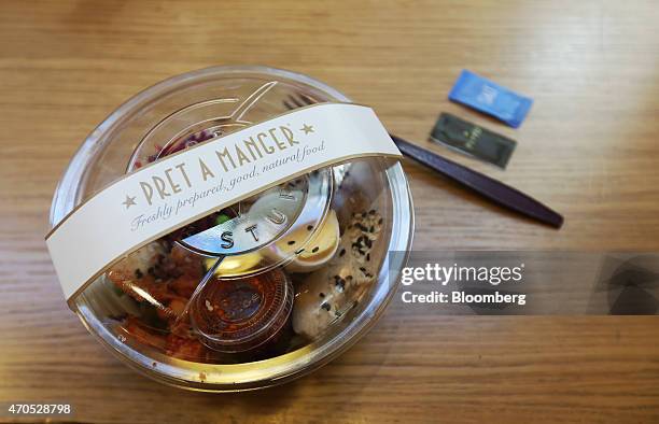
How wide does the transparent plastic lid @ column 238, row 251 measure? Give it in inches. approximately 6.9 inches
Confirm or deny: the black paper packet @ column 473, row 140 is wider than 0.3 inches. yes
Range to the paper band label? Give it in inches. approximately 17.0 inches
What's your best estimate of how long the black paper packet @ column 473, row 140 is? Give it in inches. approximately 2.0 inches
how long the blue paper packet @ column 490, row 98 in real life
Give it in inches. approximately 1.9 inches
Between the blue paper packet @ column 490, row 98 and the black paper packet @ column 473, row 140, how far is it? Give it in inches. approximately 1.3 inches
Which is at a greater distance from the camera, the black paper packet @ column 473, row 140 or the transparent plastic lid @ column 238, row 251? the black paper packet
